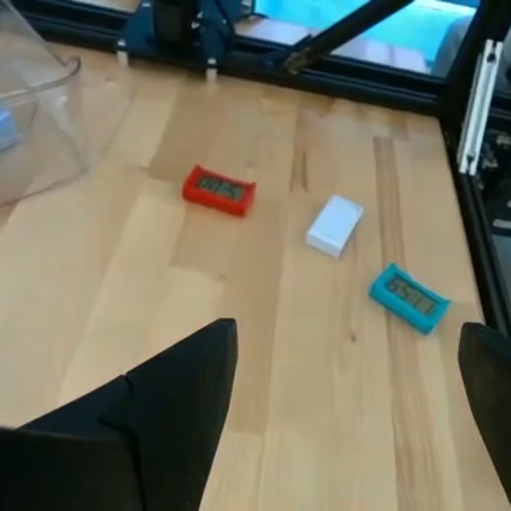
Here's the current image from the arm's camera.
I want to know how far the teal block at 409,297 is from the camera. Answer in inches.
15.7 in.
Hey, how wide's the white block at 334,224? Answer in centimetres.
3.6 cm.
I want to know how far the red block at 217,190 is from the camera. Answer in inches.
17.1 in.
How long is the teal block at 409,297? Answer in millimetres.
66 mm.
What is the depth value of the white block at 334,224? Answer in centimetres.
43.4 cm.
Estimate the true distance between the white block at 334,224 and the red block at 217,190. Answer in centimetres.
11.5 cm.
